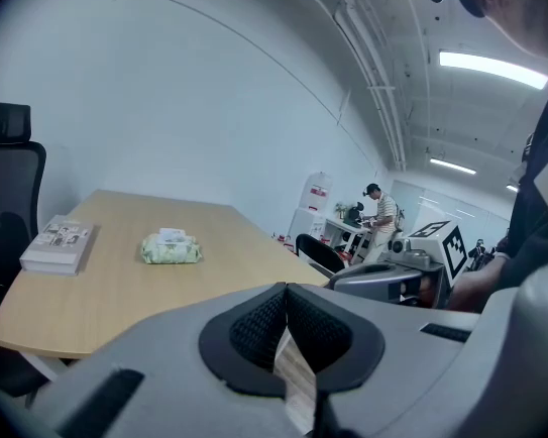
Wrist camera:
**Question:** Camera distance of pixel (220, 195)? Answer in m.
**Answer:** 1.2 meters.

**Question:** How far off is pixel (414, 138) from pixel (367, 181)? Answer in m.
**Answer:** 2.3 meters.

**Question:** distance camera pixel (363, 187)
Answer in m.
**Answer:** 3.1 meters.

**Question:** I'd like the distance from the camera to pixel (414, 138). Answer in m.
**Answer:** 3.0 meters.

**Question:** Give me the depth of pixel (367, 181). Answer in m.
**Answer:** 3.2 meters.

**Question:** Say the depth of pixel (319, 157). Answer in m.
**Answer:** 1.8 meters.

**Question:** Checking: how far is pixel (193, 215) from my camera right now? Answer in m.
**Answer:** 0.8 meters.

